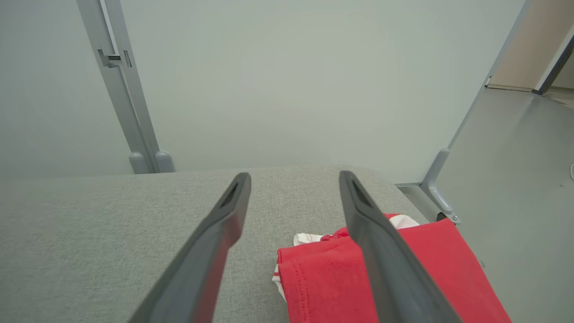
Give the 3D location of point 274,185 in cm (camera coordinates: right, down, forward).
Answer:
(-1.9, 4.1, 36.2)

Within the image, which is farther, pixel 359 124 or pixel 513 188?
pixel 513 188

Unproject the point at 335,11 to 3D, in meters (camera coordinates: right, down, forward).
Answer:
(0.113, -0.342, 0.502)

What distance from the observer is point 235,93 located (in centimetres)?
56.6

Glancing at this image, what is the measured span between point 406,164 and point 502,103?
2422 mm

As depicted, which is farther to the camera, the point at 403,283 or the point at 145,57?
the point at 145,57

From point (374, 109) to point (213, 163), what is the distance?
515 millimetres

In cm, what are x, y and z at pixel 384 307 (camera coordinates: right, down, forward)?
(2.8, 4.2, 6.1)

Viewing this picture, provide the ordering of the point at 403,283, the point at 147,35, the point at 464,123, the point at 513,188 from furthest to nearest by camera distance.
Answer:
the point at 513,188 > the point at 464,123 > the point at 147,35 > the point at 403,283

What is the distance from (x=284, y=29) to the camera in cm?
50.3

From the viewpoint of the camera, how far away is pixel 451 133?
2.543 feet

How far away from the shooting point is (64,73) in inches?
18.65

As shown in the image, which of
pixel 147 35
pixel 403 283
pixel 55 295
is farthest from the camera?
pixel 147 35

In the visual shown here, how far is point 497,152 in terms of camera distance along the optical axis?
135.9 centimetres

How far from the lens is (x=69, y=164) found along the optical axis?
59.4 centimetres

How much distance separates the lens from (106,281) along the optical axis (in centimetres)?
20.7

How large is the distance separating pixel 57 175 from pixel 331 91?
80.9 centimetres

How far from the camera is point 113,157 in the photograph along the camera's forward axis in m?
0.608

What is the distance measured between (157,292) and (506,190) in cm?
150.0

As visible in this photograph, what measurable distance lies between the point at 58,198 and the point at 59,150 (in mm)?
407

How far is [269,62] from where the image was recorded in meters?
0.538

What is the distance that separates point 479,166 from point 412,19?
3.599ft
